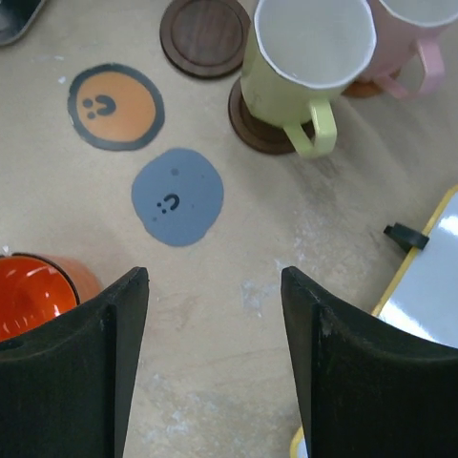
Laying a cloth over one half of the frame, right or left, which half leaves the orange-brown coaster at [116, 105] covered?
left
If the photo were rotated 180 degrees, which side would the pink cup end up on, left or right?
left
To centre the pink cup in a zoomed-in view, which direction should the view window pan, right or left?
right
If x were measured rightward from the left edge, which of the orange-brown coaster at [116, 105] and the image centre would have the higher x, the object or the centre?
the centre
